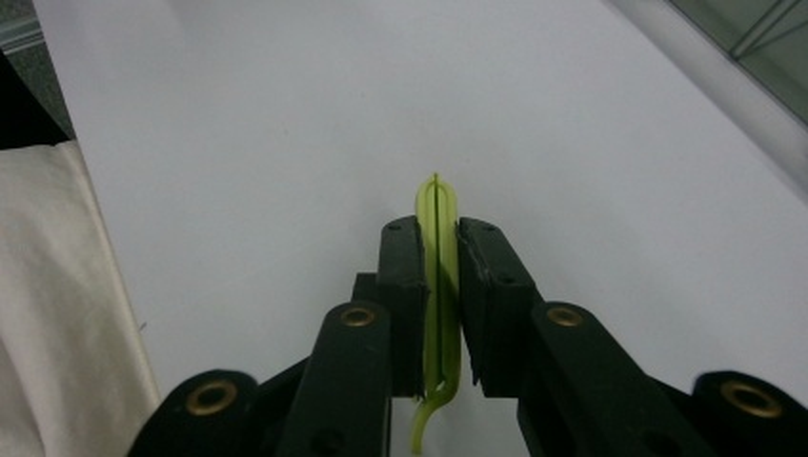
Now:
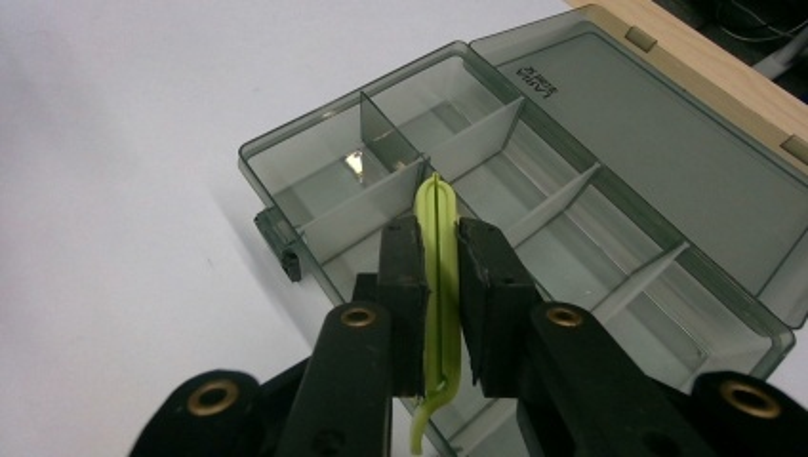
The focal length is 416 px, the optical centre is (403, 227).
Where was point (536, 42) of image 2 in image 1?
out of view
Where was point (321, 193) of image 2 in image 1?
out of view
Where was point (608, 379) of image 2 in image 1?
on the gripper
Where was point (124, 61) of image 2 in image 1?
out of view
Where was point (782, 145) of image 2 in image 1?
out of view
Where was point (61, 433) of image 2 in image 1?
[423, 91]
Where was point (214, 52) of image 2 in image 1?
out of view
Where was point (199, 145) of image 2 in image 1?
out of view
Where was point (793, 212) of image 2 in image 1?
out of view
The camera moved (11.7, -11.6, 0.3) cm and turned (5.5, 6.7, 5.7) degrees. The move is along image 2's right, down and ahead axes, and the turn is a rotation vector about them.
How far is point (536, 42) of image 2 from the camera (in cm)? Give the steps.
In image 1: out of view, so can't triangulate
Depth ≈ 25.6 cm
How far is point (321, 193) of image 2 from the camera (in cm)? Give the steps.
In image 1: out of view, so can't triangulate
Depth ≈ 21.6 cm
